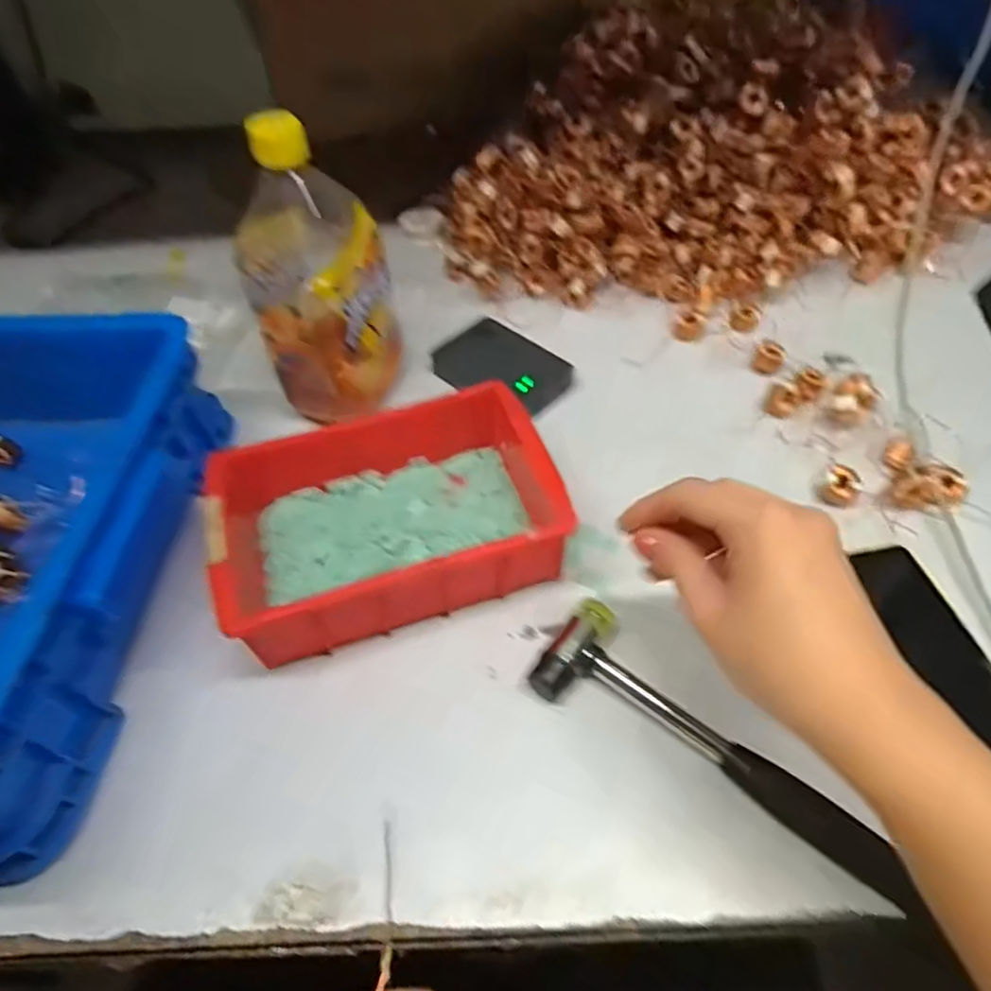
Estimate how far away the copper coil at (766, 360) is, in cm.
50.8
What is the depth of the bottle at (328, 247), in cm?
43.1
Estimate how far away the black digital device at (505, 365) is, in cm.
50.9
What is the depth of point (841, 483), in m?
0.415
